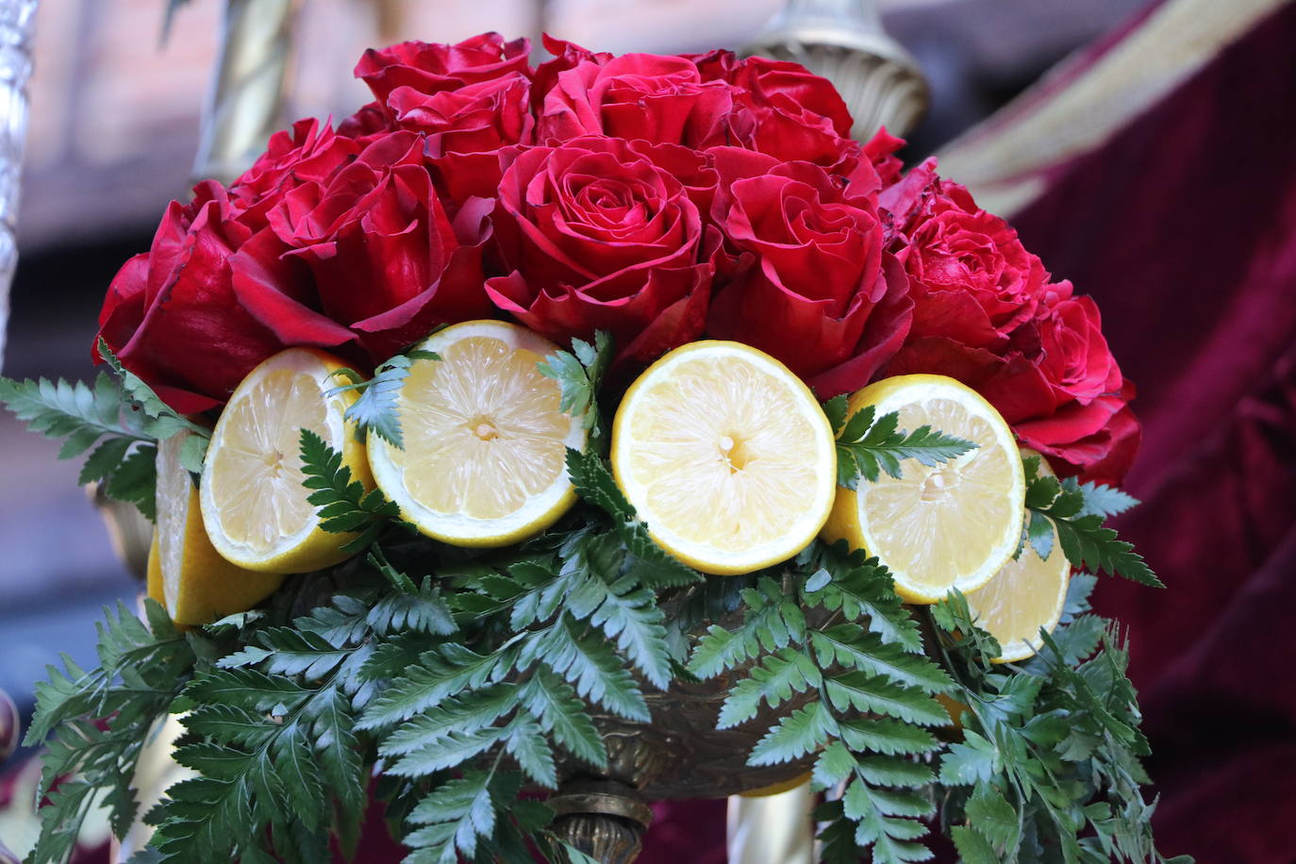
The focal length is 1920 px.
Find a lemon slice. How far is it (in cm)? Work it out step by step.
Location: (726, 457)
Opposite edges: (658, 361), (793, 554)
Apparent size = sqrt((793 - 658)^2 + (554 - 361)^2) = 236 px
Physical size ≈ 6.1 cm
Distance = focal length * physical size / apparent size = 1920 * 6.1 / 236 = 49.6 cm
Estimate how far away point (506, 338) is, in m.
0.511
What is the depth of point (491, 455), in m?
0.506
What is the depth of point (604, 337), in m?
0.504
